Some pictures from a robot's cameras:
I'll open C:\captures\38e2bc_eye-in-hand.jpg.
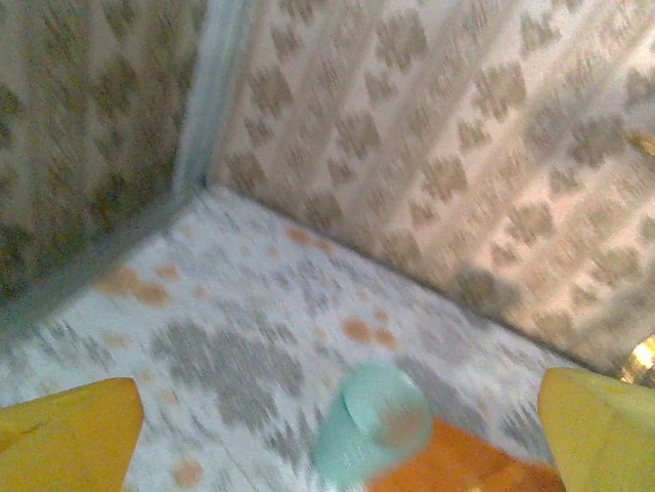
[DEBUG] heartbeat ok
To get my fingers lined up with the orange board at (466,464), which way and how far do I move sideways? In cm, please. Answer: right by 13.1 cm
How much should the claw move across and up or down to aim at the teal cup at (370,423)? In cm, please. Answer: right by 3.2 cm, down by 21.7 cm
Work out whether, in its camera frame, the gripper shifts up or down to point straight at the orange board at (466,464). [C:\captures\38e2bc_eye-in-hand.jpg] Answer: down
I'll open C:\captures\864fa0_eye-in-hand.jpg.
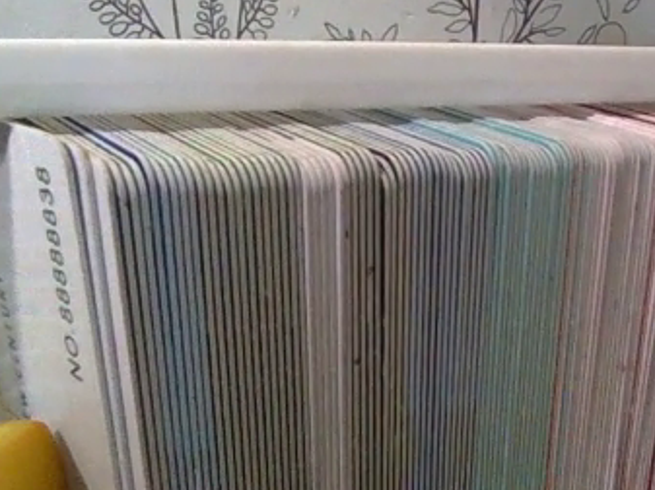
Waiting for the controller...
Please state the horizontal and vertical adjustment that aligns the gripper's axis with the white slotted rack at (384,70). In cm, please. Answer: left by 0.7 cm, up by 4.0 cm
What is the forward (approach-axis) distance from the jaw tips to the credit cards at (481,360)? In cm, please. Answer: approx. 0.7 cm
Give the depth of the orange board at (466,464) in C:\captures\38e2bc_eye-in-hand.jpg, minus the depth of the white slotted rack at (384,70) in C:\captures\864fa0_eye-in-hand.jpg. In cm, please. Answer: 28.8 cm
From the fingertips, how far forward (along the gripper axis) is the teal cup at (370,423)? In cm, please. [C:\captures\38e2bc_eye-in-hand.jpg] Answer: approx. 17.6 cm
